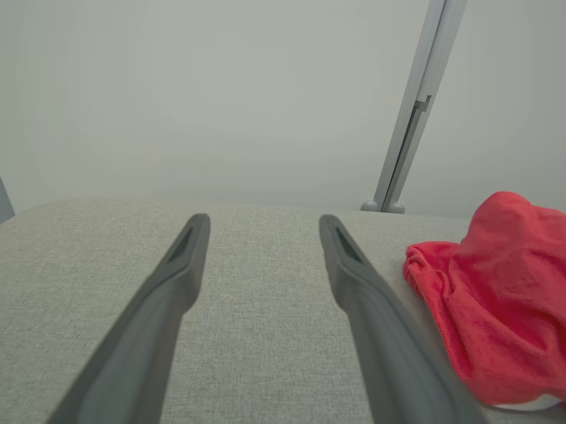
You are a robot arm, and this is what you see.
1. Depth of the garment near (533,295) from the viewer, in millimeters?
Approximately 190 millimeters.
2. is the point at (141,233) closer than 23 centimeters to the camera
No.
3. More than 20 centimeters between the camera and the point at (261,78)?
Yes.
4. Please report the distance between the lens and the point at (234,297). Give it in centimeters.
Approximately 25.5 centimeters.
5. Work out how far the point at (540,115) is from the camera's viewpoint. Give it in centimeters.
Approximately 62.8 centimeters.
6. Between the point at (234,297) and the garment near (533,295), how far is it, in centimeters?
Approximately 21.8 centimeters.
